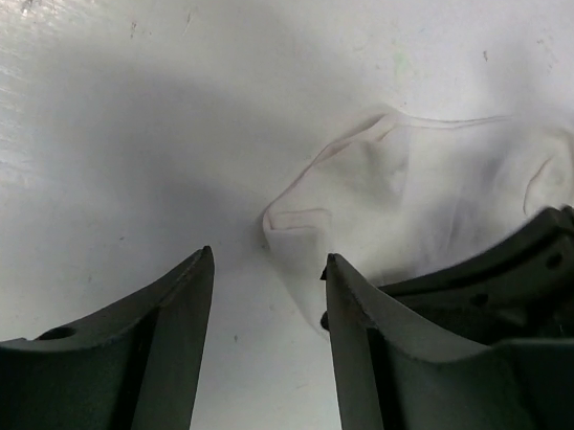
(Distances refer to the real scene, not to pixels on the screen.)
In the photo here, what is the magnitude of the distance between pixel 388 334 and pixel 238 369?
160mm

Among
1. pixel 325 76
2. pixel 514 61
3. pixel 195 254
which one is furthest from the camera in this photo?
pixel 514 61

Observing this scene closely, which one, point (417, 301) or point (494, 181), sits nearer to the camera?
point (417, 301)

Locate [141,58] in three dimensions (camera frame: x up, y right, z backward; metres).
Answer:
(0.057, -0.053, -0.149)

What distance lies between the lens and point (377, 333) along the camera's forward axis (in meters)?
0.078

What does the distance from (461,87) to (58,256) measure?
0.716 feet

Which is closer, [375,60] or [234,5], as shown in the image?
[234,5]

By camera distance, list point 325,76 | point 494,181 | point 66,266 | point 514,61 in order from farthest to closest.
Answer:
point 494,181, point 514,61, point 325,76, point 66,266

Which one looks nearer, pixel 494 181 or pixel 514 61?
pixel 514 61

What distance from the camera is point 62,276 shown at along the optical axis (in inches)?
6.30

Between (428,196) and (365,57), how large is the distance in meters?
0.095

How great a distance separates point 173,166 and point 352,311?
10.5 cm

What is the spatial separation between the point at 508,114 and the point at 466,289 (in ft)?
0.440

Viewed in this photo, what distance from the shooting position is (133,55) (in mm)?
147

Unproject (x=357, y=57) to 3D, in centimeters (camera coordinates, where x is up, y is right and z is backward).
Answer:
(7.4, 3.3, -19.1)

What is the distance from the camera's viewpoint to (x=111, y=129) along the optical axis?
0.152 meters

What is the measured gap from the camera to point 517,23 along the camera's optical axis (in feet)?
0.769

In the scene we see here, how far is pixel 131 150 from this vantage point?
157 mm

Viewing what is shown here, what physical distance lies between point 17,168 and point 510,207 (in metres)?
0.292

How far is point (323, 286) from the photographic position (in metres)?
0.227

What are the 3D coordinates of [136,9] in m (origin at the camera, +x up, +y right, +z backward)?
(0.072, -0.053, -0.143)

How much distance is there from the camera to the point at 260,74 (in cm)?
17.2

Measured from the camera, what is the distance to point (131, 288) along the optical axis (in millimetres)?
175
